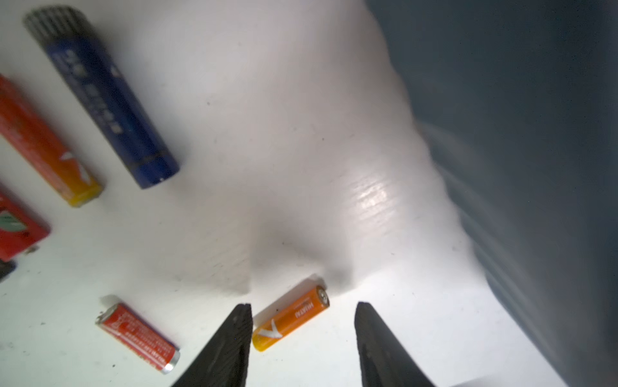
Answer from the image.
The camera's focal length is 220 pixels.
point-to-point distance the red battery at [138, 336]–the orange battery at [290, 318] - 3 inches
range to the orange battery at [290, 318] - 4 inches
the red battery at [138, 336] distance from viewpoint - 4 inches
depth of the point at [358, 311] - 4 inches
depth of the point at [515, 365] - 5 inches
